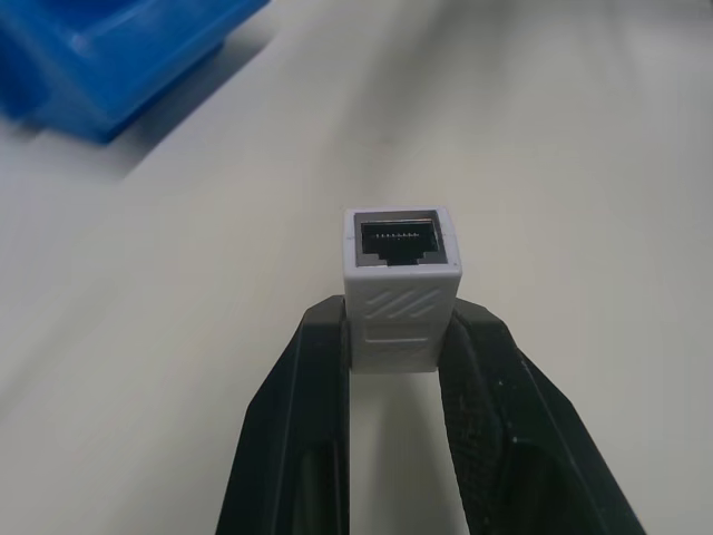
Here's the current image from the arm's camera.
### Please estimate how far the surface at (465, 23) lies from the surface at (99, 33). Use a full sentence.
The segment joining the surface at (465, 23) and the surface at (99, 33) has a length of 206 mm.

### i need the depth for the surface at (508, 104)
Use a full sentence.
The camera sees the surface at (508, 104) at a depth of 216 mm.

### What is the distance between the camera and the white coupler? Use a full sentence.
Along the camera's viewing axis, the white coupler is 77 mm out.

